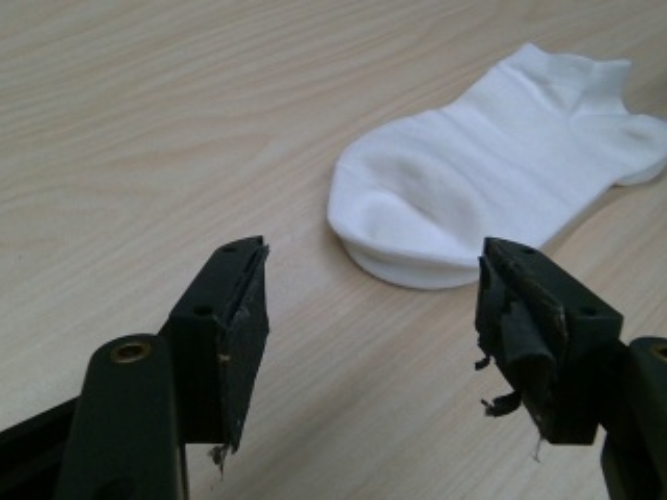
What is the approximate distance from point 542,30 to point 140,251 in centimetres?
27.8

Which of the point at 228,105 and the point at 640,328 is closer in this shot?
the point at 640,328

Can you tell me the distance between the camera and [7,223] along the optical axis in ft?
0.54

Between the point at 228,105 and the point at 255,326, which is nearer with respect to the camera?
the point at 255,326

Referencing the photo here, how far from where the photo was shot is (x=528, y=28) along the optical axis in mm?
287

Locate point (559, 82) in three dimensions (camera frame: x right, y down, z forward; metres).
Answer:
(0.118, -0.088, 0.235)

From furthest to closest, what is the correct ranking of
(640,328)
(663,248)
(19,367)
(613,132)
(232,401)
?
(613,132) → (663,248) → (640,328) → (19,367) → (232,401)

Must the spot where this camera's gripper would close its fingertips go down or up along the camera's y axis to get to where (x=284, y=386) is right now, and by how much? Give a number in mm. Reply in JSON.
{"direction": "down", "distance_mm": 37}

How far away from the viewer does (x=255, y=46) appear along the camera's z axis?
0.776 ft

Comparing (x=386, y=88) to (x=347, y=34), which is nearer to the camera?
(x=386, y=88)

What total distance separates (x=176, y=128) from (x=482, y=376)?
16.1 cm

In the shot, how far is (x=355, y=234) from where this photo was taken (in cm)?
17.0

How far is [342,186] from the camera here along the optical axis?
0.599ft

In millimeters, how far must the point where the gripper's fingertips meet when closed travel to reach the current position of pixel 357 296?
54

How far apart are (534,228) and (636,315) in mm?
52

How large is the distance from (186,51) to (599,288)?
0.22m

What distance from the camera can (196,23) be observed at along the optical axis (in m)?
0.24

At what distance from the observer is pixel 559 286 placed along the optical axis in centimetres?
7.9

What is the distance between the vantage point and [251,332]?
8.8cm

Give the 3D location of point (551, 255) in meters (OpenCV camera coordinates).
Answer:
(0.092, 0.002, 0.190)

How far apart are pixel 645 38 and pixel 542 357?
32.5 centimetres

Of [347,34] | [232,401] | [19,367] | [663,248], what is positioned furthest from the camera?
[347,34]

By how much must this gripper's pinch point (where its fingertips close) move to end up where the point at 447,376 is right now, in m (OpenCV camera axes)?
(0.029, 0.036, 0.042)

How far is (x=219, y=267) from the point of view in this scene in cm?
8.8

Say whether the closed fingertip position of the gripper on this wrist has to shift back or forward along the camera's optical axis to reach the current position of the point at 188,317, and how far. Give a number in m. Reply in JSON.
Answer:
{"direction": "back", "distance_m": 0.042}

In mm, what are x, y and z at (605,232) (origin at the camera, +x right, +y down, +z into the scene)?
(122, -8, 201)

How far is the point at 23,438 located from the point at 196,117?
0.17 meters
